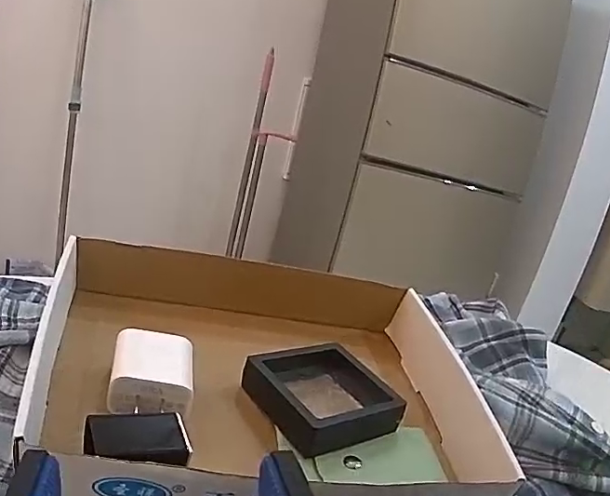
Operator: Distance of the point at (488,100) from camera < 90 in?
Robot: Yes.
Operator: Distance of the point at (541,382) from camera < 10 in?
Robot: No.
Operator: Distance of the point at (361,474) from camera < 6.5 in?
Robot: No.
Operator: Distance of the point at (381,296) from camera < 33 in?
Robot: Yes.
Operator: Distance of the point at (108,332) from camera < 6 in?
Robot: No.
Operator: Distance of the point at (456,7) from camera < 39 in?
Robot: No.
